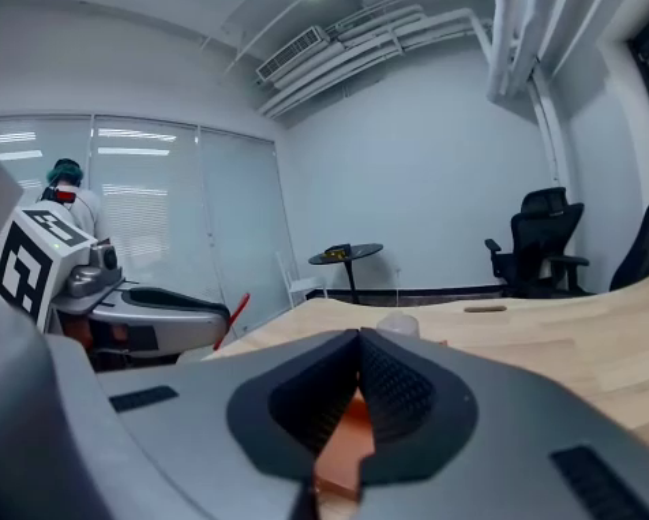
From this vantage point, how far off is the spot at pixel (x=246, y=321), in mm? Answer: 2364 millimetres.
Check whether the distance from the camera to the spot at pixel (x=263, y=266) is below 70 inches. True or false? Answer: False.
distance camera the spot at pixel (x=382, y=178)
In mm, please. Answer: 2111 millimetres.
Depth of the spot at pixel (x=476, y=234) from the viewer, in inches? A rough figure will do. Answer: 66 inches.
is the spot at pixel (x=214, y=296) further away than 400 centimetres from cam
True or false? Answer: False.
